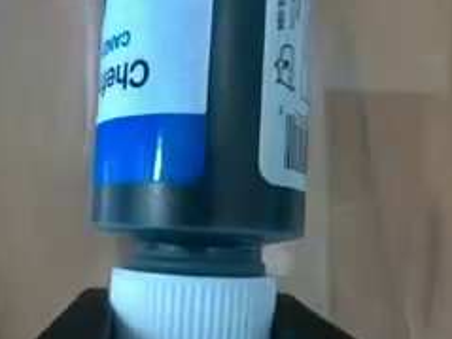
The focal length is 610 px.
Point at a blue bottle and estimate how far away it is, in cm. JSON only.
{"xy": [205, 78], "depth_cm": 8.2}
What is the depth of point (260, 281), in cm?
9.0
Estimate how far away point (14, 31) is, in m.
0.121
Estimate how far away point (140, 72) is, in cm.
8.6
